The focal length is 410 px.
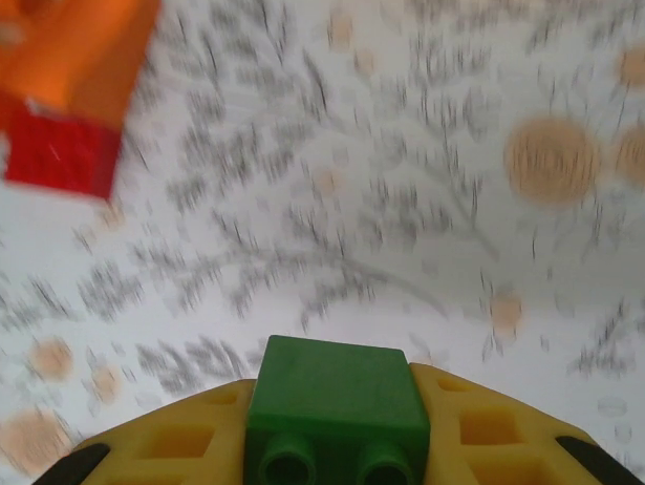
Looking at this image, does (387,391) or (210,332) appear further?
(210,332)

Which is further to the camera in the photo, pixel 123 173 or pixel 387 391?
pixel 123 173

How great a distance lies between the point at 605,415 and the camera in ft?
0.552

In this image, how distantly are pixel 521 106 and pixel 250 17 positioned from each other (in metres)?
0.126

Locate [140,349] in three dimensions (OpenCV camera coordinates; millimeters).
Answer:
(-81, 47, 181)

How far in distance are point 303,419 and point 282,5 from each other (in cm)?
17.7

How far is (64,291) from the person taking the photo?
0.184 meters

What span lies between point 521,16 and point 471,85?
0.037 m

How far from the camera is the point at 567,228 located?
17.1cm

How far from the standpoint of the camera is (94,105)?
0.537 feet

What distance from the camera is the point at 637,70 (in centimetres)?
17.1

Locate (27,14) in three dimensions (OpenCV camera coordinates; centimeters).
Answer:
(-12.7, -9.8, 17.4)

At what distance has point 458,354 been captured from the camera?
0.566ft

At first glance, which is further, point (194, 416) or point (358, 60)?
point (358, 60)

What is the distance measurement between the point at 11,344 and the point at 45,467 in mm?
57

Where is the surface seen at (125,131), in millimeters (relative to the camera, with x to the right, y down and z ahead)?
(-89, -50, 184)

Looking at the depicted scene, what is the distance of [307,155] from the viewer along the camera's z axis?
0.179m

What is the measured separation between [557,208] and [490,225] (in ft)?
0.096

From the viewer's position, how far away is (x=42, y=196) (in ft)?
0.608

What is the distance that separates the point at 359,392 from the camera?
0.076 m

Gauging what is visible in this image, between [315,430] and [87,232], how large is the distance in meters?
0.160
